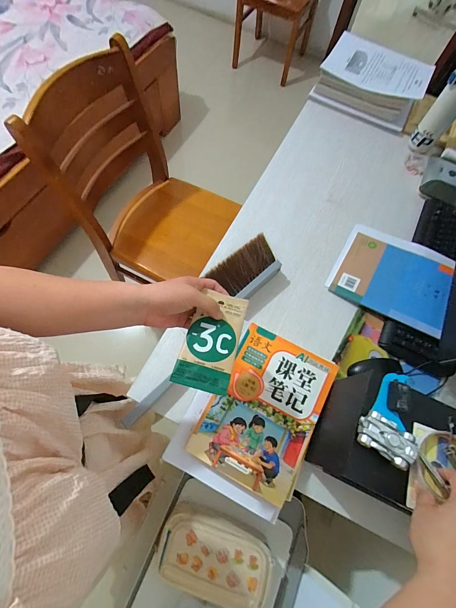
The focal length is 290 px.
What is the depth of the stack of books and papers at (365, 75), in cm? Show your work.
Endpoints: (323, 62), (419, 100)
Real size: about 30.4 cm
Apparent size = sqrt((419 - 323)^2 + (100 - 62)^2) = 103 px
Distance = focal length * real size / apparent size = 290 * 30.4 / 103 = 85.6 cm
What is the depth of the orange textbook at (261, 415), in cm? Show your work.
Endpoints: (299, 346), (232, 481)
Real size: about 27.3 cm
Apparent size = sqrt((299 - 232)^2 + (481 - 346)^2) = 151 px
Distance = focal length * real size / apparent size = 290 * 27.3 / 151 = 52.4 cm
